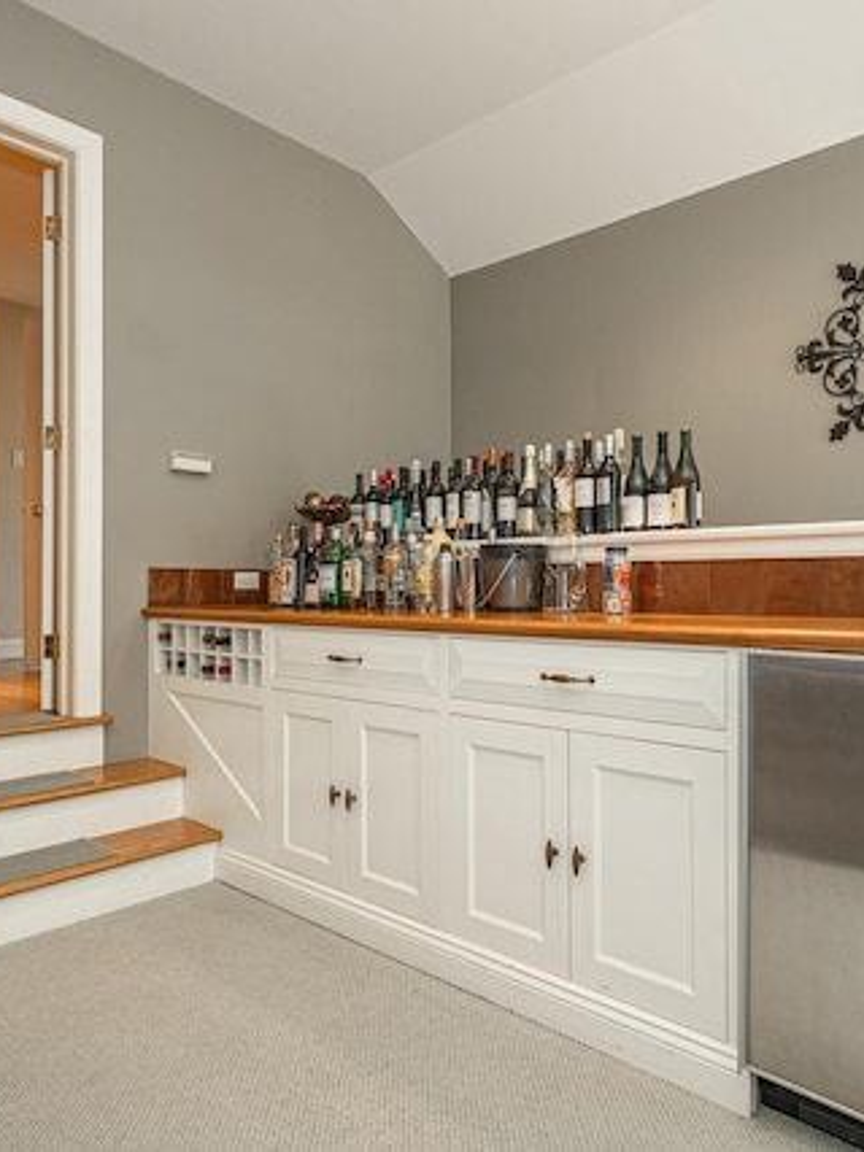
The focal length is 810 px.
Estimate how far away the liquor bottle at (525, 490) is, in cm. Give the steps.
Edges: (527, 444), (527, 537)
Physical size ≈ 31.8 cm
Apparent size = 537 - 444 = 93 px
Distance from the camera = focal length * physical size / apparent size = 810 * 31.8 / 93 = 277.0 cm
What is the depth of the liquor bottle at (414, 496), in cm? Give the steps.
Edges: (412, 459), (413, 534)
Physical size ≈ 28.3 cm
Apparent size = sqrt((413 - 412)^2 + (534 - 459)^2) = 75 px
Distance from the camera = focal length * physical size / apparent size = 810 * 28.3 / 75 = 305.6 cm
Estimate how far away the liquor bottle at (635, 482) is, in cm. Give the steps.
Edges: (638, 434), (632, 530)
Physical size ≈ 31.8 cm
Apparent size = sqrt((638 - 632)^2 + (530 - 434)^2) = 96 px
Distance from the camera = focal length * physical size / apparent size = 810 * 31.8 / 96 = 268.3 cm
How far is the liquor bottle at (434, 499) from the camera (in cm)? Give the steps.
Edges: (436, 459), (435, 528)
Physical size ≈ 25.7 cm
Apparent size = sqrt((436 - 435)^2 + (528 - 459)^2) = 69 px
Distance from the camera = focal length * physical size / apparent size = 810 * 25.7 / 69 = 301.7 cm
